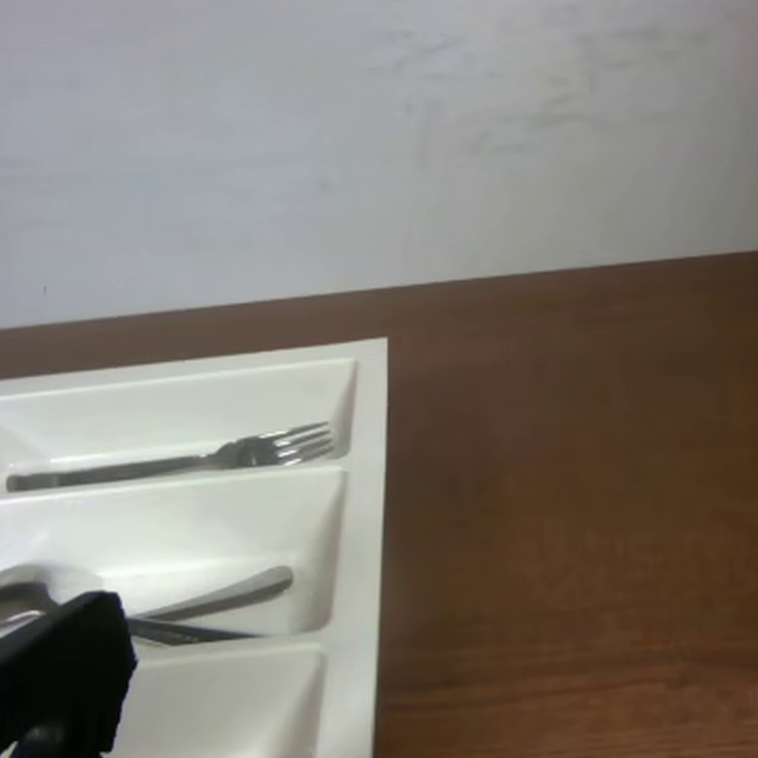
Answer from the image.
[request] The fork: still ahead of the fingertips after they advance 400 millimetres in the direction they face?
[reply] nope
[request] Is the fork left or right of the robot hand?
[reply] Pretty sure it's left.
